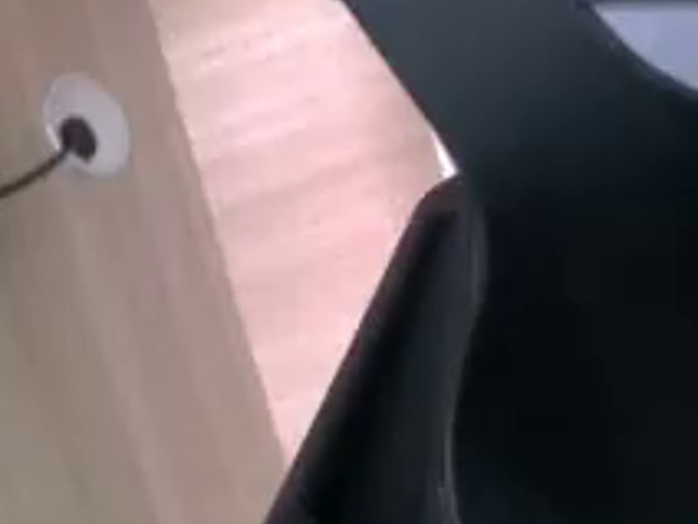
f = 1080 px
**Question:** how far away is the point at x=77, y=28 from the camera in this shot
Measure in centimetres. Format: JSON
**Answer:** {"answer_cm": 64.3}

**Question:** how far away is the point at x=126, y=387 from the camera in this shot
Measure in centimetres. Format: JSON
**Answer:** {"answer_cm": 60.4}

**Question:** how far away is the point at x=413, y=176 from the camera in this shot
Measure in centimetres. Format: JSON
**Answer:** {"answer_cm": 61.6}

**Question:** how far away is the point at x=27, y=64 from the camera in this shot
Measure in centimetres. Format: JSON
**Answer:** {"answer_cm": 60.3}

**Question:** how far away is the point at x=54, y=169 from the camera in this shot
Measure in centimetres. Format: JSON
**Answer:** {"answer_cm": 60.0}

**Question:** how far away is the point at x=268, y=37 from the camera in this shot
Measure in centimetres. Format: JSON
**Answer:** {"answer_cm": 65.3}

